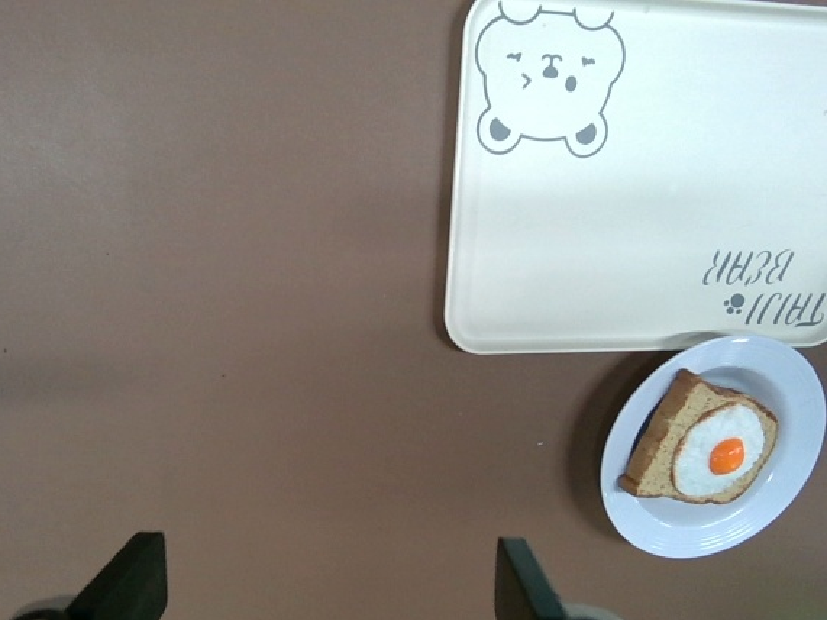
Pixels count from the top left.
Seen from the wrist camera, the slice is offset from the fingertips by 30.0 cm right.
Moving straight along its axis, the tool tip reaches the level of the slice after 31.2 cm.
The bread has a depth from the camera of 45.8 cm.
